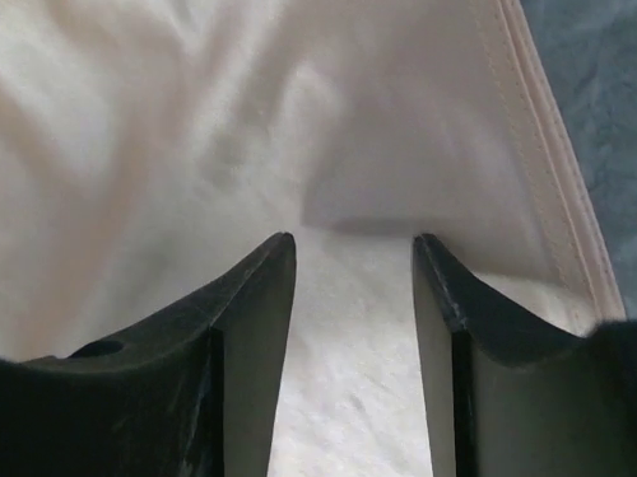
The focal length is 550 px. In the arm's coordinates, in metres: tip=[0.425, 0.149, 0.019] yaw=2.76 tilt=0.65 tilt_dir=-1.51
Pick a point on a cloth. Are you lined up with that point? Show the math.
Cloth: pixel (247, 70)
Where the gripper would land if lowered vertically: (365, 232)
Offset right in the picture ≈ -0.034 m
Offset up in the picture ≈ 0.045 m
Picture right, in the arm's axes = (cos(yaw), sin(yaw)) = (cos(2.76), sin(2.76)) = (-0.928, 0.372)
Picture up, in the arm's axes = (-sin(yaw), cos(yaw)) = (-0.372, -0.928)
Move = offset right × picture right + offset up × picture up = -0.034 × (-0.928, 0.372) + 0.045 × (-0.372, -0.928) = (0.015, -0.054) m
Goal = tip + move = (0.425, 0.149) + (0.015, -0.054) = (0.440, 0.095) m
Distance to move = √(0.015² + (-0.054)²) = 0.056 m
Lined up (within 0.02 m)? 0.056 ≥ 0.02, so no
